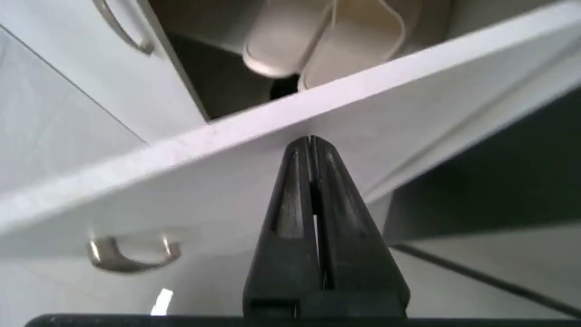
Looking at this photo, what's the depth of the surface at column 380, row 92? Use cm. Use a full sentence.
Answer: The distance from the camera to the surface at column 380, row 92 comes out to 14.6 cm.
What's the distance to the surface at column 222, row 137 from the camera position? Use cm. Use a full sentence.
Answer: The estimated depth of the surface at column 222, row 137 from the camera is 14.2 cm.
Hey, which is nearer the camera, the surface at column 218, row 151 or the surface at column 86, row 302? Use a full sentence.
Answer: Comparing the surface at column 218, row 151 and the surface at column 86, row 302, the smaller distance from the camera belongs to the surface at column 218, row 151.
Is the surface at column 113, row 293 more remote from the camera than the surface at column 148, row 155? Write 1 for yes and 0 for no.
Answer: 1
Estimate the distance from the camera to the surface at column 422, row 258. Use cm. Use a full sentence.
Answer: The surface at column 422, row 258 sits 93.8 cm from the camera.
